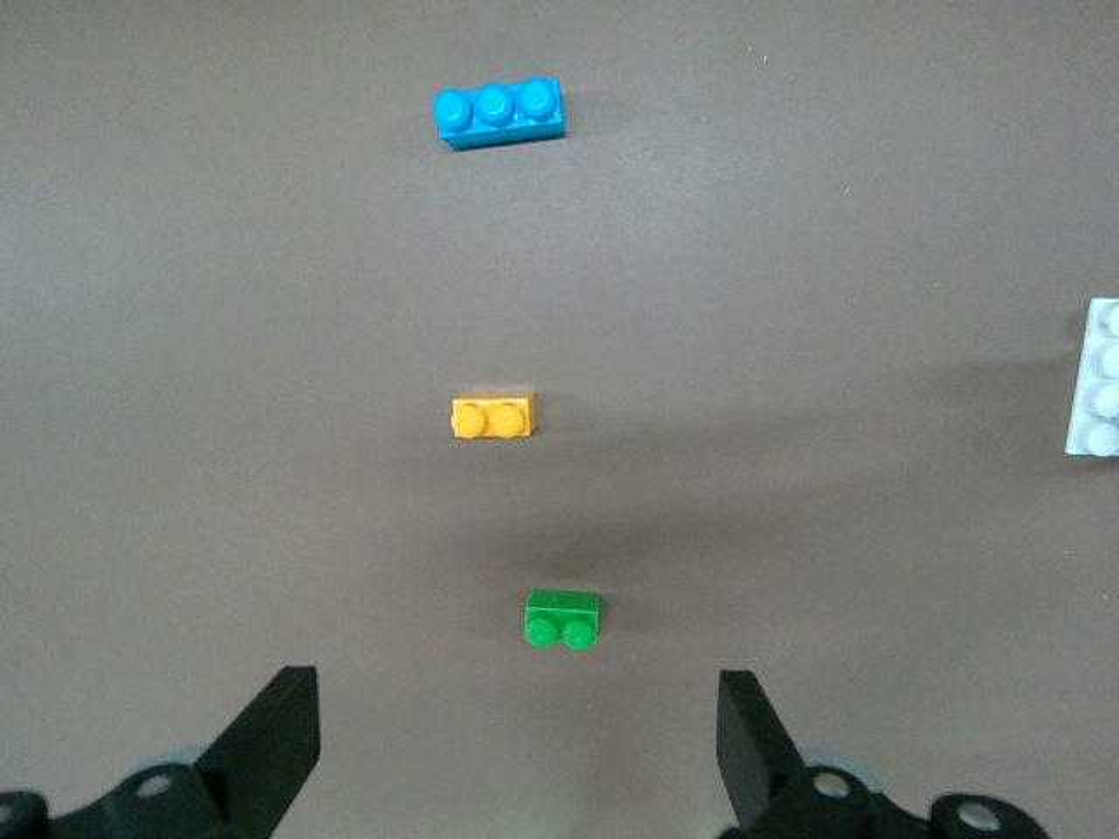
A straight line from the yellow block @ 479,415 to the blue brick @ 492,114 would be 22.7 cm long.
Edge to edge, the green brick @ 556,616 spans 4.2 cm.
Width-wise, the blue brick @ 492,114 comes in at 4.7 cm.
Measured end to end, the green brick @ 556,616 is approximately 6.3 cm.
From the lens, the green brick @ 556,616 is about 57.9 cm away.
